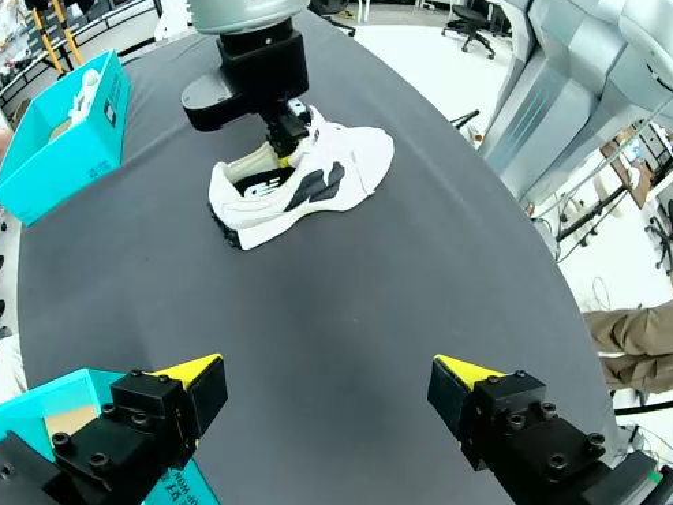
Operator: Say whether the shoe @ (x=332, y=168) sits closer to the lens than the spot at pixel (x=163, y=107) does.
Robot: Yes
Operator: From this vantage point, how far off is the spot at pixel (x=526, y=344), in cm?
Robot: That's 35.9 cm.
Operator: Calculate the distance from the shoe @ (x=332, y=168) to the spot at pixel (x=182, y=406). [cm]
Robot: 33.9 cm or so.
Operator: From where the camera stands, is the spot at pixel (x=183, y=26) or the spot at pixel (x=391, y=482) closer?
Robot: That would be the spot at pixel (x=391, y=482).
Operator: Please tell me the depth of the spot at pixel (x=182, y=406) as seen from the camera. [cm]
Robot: I'd say 6.9 cm.
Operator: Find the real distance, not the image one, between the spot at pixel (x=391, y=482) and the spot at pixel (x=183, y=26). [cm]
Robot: Just about 298.1 cm.
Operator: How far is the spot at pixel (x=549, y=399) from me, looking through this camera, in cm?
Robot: It's roughly 32.4 cm from the lens.
